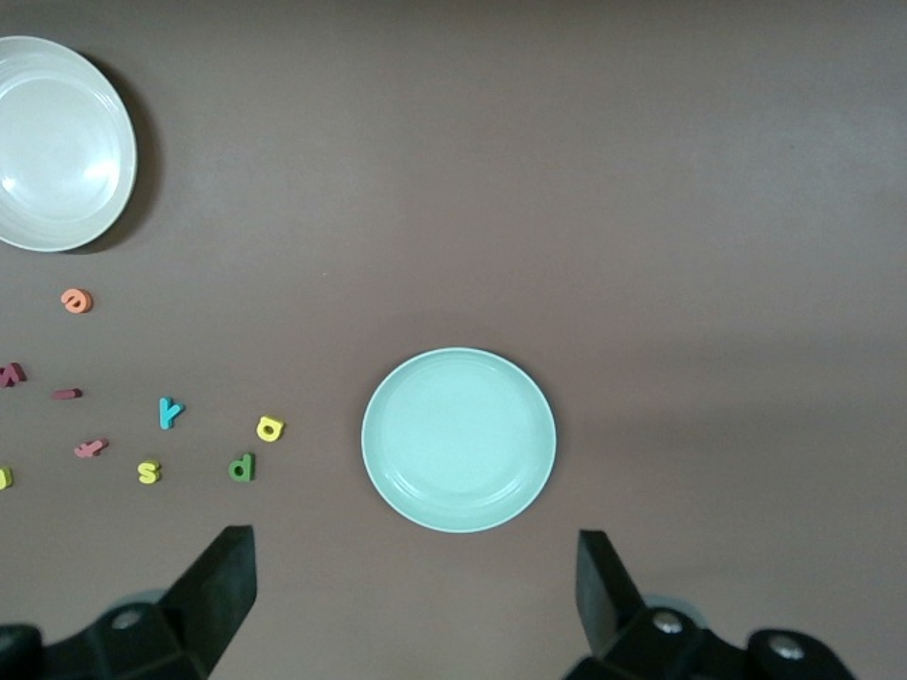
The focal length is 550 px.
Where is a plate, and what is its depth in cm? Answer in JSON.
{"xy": [458, 425], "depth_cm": 57.9}
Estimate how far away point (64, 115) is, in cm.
54.4
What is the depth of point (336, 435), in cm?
59.4
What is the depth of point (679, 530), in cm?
59.2
